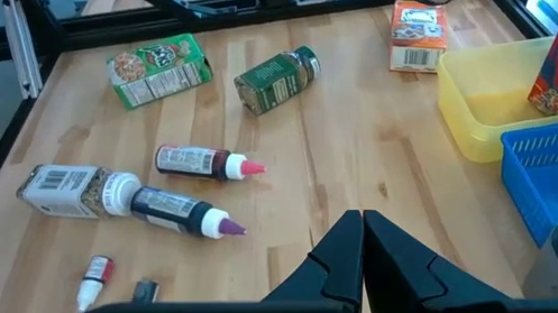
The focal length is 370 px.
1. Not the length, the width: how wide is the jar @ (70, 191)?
Around 0.054 m across.
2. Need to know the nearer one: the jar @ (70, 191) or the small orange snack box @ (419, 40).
It's the jar.
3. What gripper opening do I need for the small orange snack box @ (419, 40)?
About 0.071 m across.
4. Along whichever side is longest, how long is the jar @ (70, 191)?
About 0.116 m, I think.
